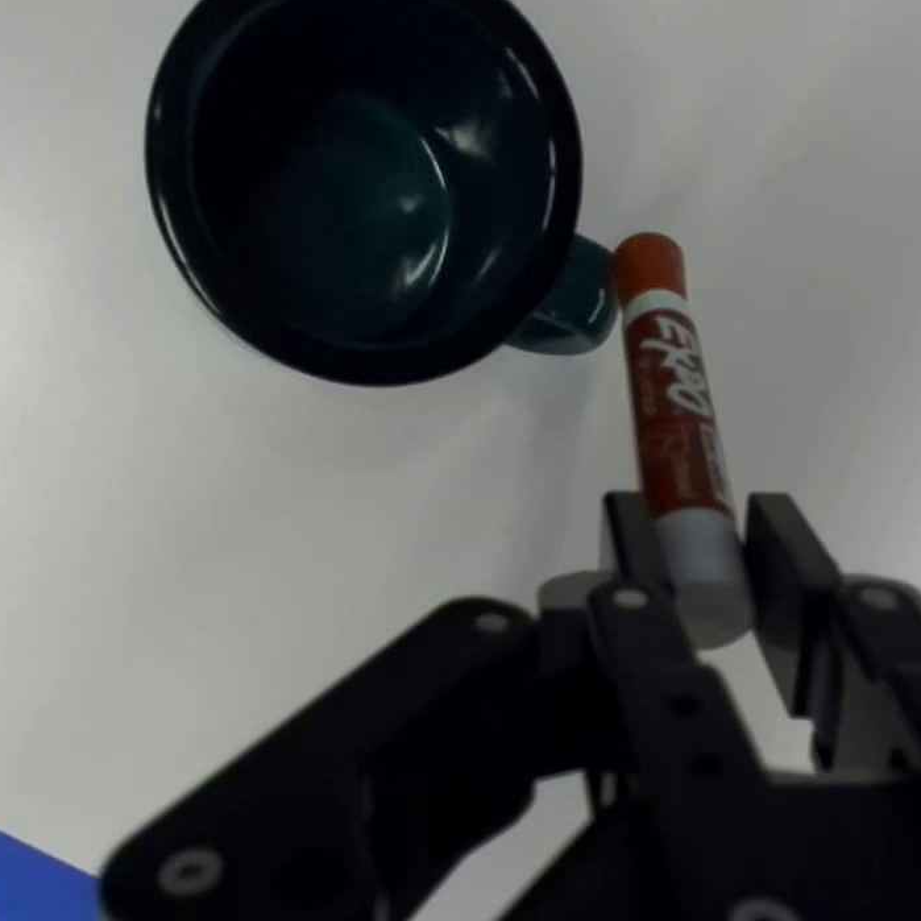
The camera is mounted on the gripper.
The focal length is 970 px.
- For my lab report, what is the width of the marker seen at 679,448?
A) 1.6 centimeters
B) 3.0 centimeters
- A)
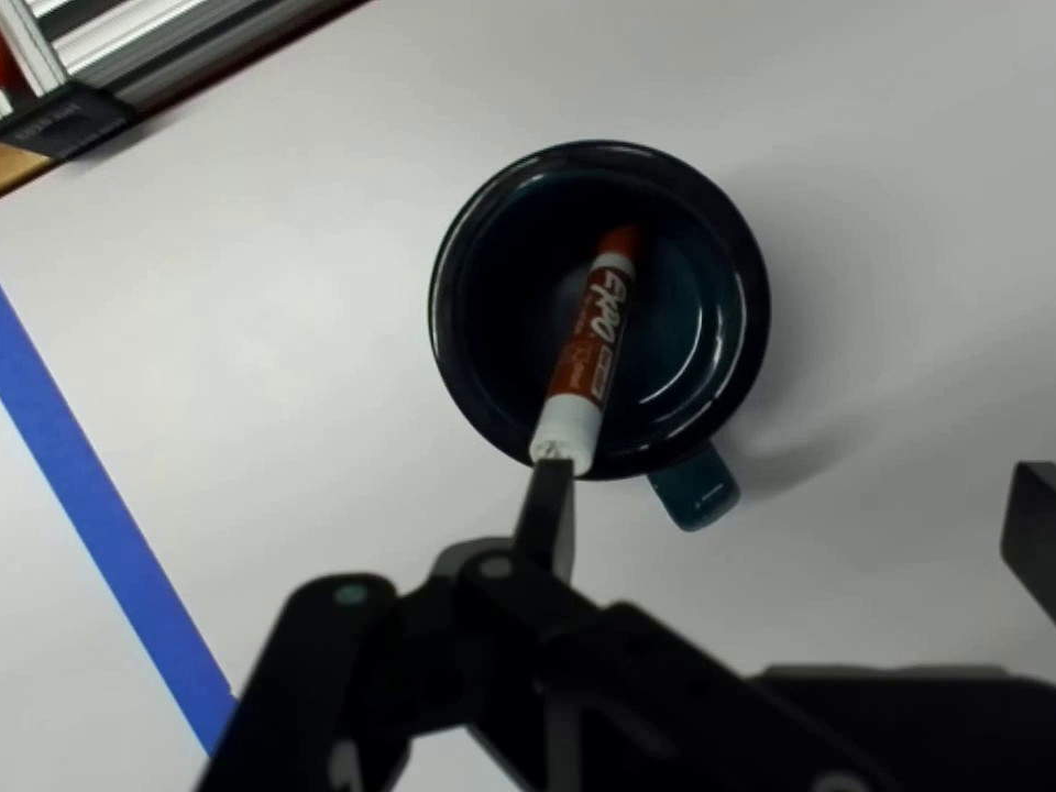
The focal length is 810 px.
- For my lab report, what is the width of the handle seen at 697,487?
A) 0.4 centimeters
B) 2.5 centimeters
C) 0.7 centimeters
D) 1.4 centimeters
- B)
